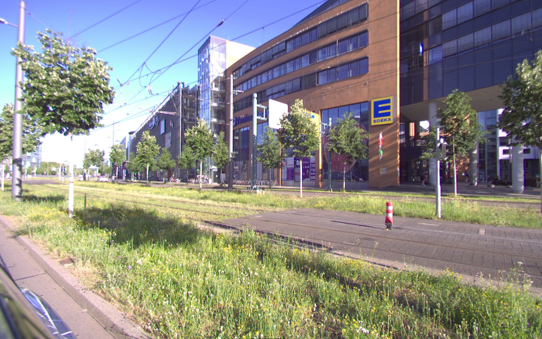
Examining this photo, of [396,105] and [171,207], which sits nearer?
[171,207]

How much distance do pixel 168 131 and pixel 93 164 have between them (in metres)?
31.4

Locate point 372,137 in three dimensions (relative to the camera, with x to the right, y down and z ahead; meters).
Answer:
(12.46, -3.57, 33.24)

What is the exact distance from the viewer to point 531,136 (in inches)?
472

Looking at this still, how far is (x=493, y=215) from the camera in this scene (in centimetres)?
1081

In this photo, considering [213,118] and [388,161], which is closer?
[388,161]

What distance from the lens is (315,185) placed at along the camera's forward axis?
38682mm

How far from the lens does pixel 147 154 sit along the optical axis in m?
32.4

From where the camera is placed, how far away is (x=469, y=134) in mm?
21736

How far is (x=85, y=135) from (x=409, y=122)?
149ft

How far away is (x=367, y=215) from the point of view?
11.9 m

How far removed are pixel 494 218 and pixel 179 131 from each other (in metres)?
65.7

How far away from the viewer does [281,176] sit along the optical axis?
4394 cm

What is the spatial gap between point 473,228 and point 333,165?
2827 centimetres

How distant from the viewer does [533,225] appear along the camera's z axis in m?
9.17

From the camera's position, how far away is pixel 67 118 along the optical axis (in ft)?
26.3

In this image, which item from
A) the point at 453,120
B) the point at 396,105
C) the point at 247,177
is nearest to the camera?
the point at 453,120

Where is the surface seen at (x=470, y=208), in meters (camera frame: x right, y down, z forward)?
(8.86, 1.68, 12.26)

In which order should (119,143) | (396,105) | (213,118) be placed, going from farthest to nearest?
1. (213,118)
2. (119,143)
3. (396,105)

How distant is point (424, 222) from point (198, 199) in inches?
579

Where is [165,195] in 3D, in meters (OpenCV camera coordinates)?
(-8.30, 2.13, 23.07)

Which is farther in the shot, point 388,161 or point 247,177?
point 247,177

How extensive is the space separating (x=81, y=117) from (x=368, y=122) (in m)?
31.0
